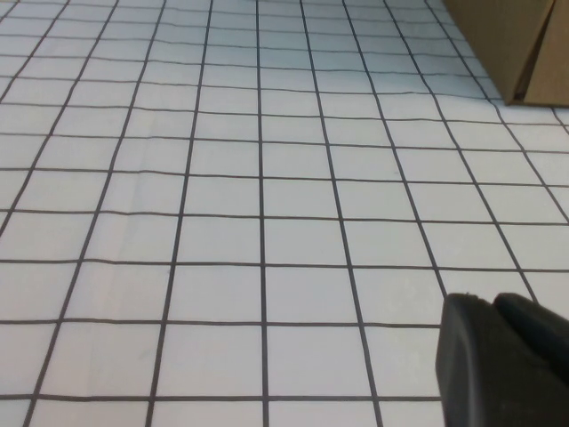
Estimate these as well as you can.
Is the point at (290, 265) nearer to the camera than the point at (542, 122), or the other way round? Tell me briefly.

The point at (290, 265), I think.

In this picture, how far from the camera is the point at (235, 262)? Tell me briefly.

Depth: 11.2 in.

Please compare the point at (215, 357) and the point at (71, 121) and say which is nearer to the camera. Tell me briefly.

The point at (215, 357).

How far is the point at (71, 121) located from the point at (542, 122)? Answer in a sentence.

The distance is about 13.6 in.

How far off is the point at (90, 190) from whoever took this picture? Tell me briefly.

Looks like 12.5 in.

What is the depth value of the point at (500, 144)? Answer in a sentence.

The point at (500, 144) sits about 15.3 in away.

What's the straight distance from the point at (290, 265) over to the point at (90, 190)? Answer in a sentence.

That's roughly 5.0 in.

